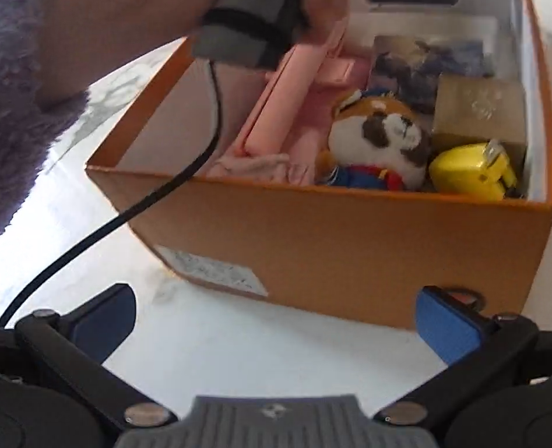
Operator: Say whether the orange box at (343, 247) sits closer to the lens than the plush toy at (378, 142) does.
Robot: Yes.
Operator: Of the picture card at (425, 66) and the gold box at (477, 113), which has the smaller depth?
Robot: Closer: the gold box
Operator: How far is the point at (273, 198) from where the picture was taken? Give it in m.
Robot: Close to 0.154 m.
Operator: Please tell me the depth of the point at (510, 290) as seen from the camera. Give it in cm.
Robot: That's 14.8 cm.
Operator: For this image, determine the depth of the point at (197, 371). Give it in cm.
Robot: The camera is 23.3 cm from the point at (197, 371).
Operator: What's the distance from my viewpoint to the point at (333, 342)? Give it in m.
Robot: Close to 0.219 m.
